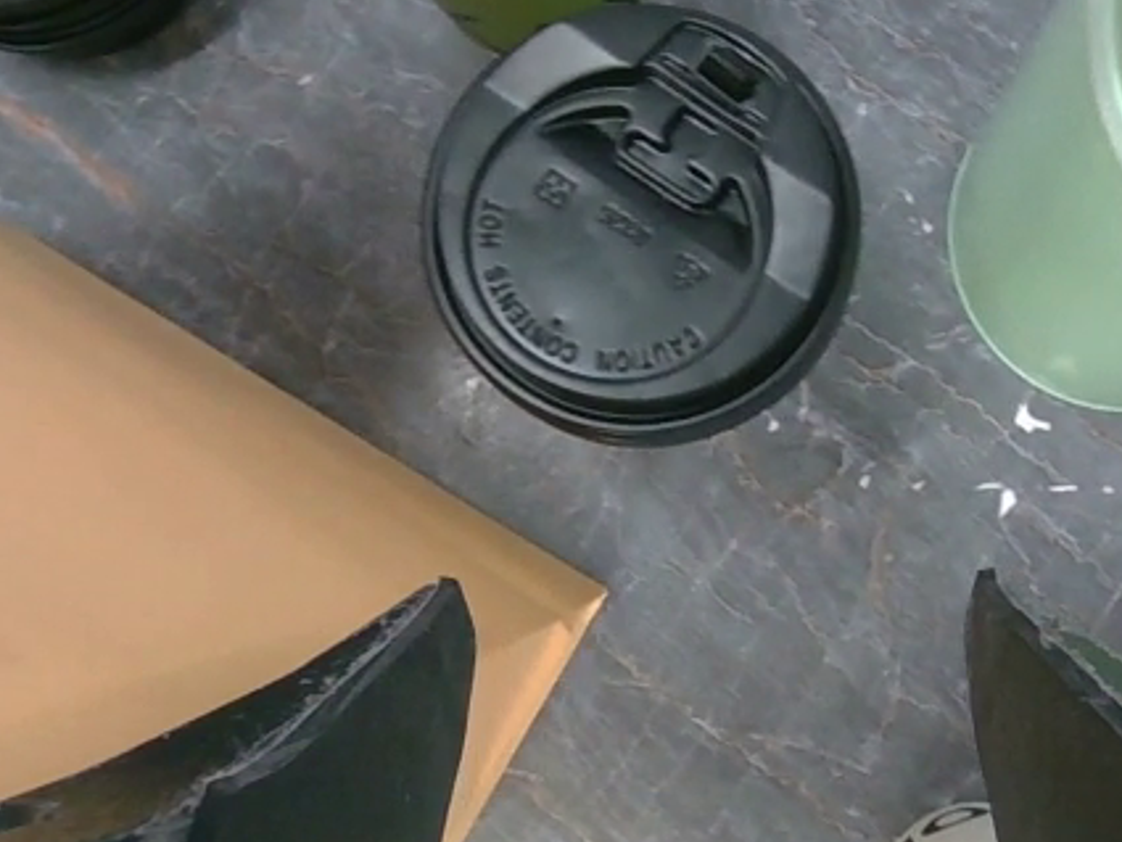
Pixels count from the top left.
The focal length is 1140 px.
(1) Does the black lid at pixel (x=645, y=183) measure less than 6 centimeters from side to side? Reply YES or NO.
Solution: NO.
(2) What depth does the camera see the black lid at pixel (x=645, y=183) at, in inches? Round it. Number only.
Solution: 9
